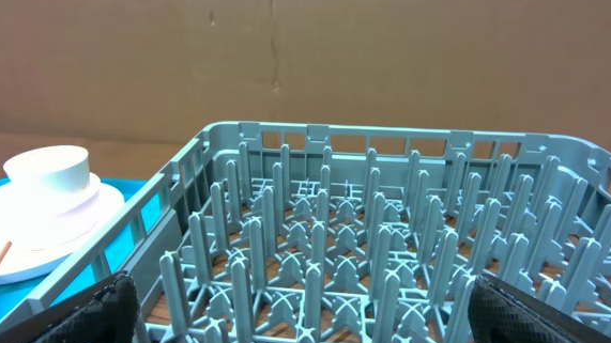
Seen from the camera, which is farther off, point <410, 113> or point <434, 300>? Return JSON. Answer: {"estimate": "point <410, 113>"}
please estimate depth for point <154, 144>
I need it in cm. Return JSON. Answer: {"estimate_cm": 67.3}
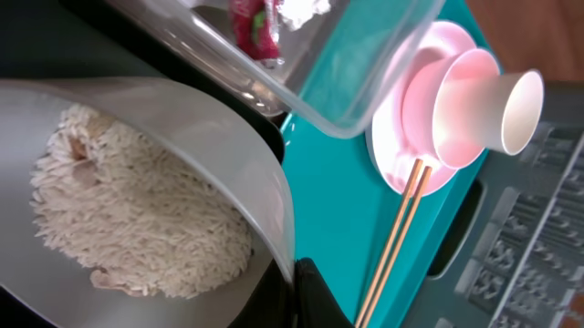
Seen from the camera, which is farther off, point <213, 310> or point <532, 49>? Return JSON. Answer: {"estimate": "point <532, 49>"}
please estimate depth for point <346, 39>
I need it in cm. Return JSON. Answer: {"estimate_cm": 25.3}
